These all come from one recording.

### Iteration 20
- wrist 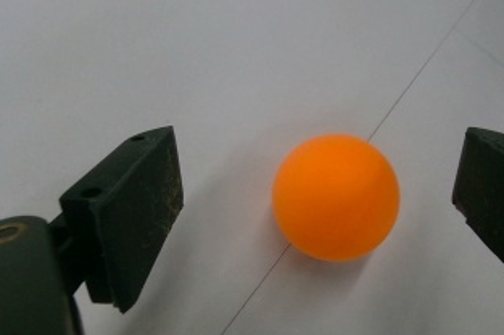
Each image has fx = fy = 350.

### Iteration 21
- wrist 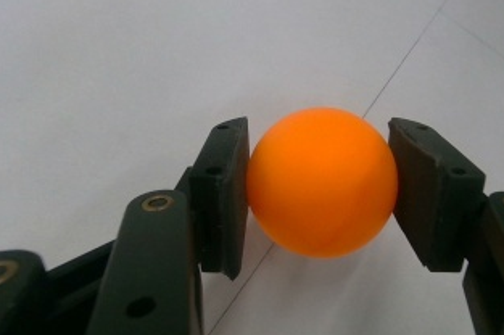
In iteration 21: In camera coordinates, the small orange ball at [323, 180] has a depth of 0.08 meters.
